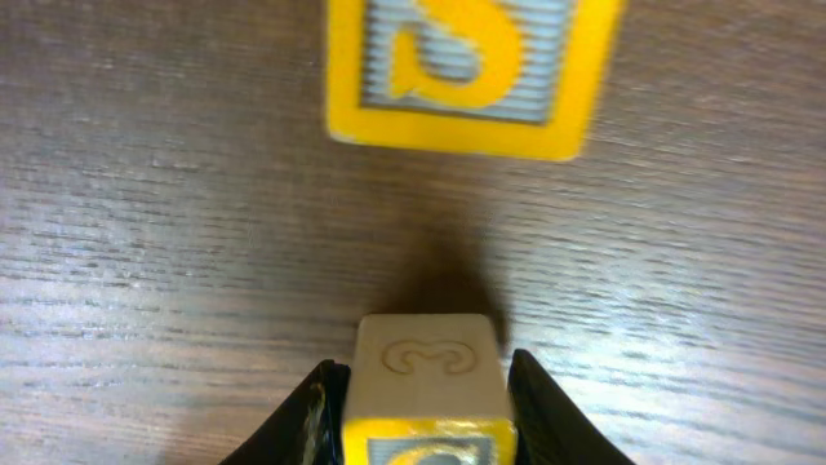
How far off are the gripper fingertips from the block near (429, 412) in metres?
0.026 m
